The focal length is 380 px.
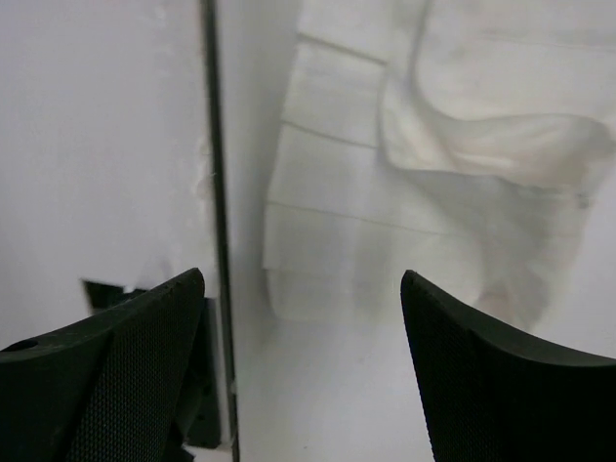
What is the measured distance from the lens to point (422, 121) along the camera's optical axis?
25.4 centimetres

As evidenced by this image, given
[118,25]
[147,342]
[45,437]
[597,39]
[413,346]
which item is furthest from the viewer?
[118,25]

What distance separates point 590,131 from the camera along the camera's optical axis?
24.2 centimetres

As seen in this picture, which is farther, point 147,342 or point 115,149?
point 115,149

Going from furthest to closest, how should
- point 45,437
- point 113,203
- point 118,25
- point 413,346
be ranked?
point 113,203
point 118,25
point 413,346
point 45,437

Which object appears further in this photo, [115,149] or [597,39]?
[115,149]

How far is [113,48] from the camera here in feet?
0.844

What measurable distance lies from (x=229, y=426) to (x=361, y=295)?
222 mm

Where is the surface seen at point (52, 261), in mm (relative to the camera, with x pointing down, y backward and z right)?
(27, -344, -229)

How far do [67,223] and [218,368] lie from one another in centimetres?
18.9

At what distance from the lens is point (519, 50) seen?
22.9 centimetres

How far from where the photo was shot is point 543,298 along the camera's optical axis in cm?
29.9

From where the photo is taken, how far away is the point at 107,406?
82 mm

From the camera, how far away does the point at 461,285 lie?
0.303m

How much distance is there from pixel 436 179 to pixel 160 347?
220mm

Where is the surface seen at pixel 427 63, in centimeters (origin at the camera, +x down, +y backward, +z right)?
(-10.6, -23.9, 7.5)

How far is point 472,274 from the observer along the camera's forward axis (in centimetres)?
29.8

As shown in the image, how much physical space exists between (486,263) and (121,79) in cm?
29.8

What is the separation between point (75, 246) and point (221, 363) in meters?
0.169

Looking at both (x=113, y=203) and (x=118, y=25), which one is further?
(x=113, y=203)

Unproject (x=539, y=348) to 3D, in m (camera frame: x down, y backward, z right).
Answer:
(0.023, -0.074, 0.046)

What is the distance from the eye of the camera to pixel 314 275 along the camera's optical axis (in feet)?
1.017

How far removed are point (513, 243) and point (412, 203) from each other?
3.25 inches
